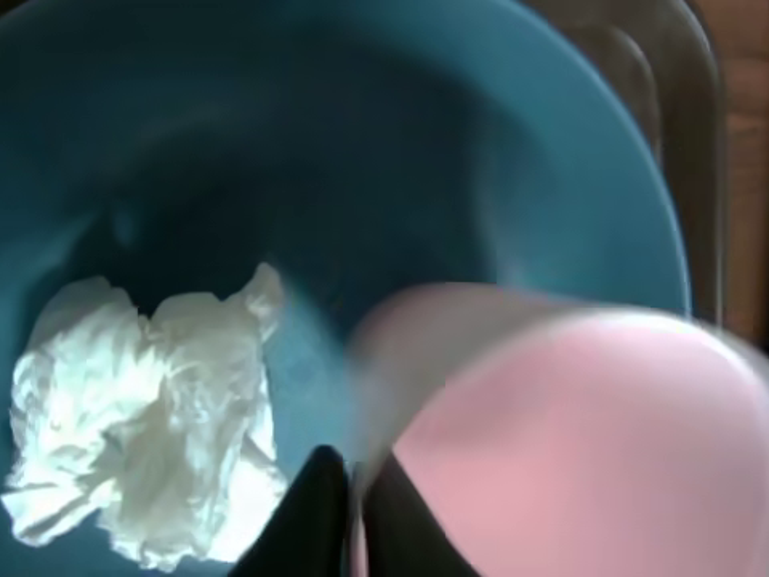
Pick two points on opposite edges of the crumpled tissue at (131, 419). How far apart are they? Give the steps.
True size ~ 5.9 cm
Endpoints: (10, 423), (271, 416)
Size in the image = sqrt((271 - 10)**2 + (423 - 416)**2) = 261 px
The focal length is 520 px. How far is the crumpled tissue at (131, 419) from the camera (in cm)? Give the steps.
Depth = focal length * true size / size in the image = 520 * 5.9 / 261 = 11.8 cm
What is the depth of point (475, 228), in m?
0.161
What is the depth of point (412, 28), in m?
0.121
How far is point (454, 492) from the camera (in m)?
0.131
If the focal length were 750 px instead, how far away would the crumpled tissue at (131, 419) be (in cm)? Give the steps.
Depth = focal length * true size / size in the image = 750 * 5.9 / 261 = 17.0 cm
